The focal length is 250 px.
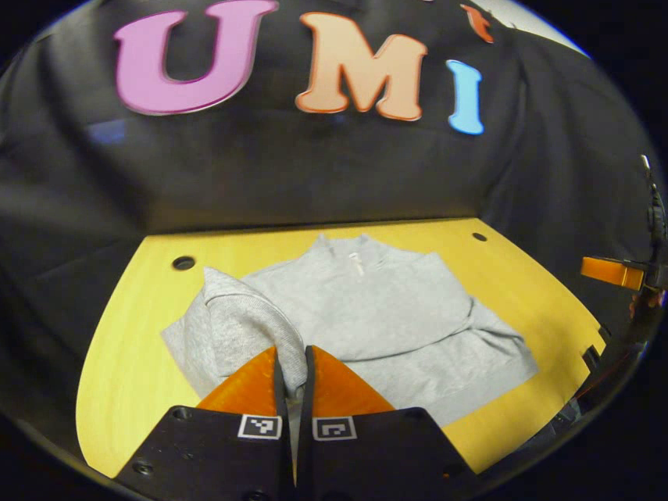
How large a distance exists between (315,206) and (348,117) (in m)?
0.25

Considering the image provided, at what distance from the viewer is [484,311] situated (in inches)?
15.02

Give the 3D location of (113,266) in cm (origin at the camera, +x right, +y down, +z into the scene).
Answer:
(-53.8, 4.9, 43.9)

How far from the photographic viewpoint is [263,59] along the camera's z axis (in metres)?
0.33

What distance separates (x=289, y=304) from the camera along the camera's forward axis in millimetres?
395

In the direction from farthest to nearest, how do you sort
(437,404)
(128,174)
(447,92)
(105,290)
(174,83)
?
(447,92) → (105,290) → (128,174) → (174,83) → (437,404)

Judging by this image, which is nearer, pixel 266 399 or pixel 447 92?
pixel 266 399

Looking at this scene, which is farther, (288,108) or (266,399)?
(288,108)

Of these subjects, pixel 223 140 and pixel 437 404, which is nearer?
pixel 437 404

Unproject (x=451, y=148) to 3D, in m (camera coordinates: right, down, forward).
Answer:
(0.350, -0.325, 0.614)

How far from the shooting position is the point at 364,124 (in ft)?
1.66

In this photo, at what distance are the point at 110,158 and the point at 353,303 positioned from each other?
0.60m

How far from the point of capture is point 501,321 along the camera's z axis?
0.36 metres

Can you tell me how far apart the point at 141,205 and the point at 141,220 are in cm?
4.8

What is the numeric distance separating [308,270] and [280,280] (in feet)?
0.21

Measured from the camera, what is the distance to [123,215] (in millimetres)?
429

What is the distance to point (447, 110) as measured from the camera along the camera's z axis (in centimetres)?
54.0

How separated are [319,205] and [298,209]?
0.181ft

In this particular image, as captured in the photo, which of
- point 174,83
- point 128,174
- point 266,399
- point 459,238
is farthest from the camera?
point 459,238

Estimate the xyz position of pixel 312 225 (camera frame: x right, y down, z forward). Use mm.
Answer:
(-54, -73, 638)

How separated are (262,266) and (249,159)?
10.09 inches

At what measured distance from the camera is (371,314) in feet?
1.31

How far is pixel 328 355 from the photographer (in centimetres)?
12.9
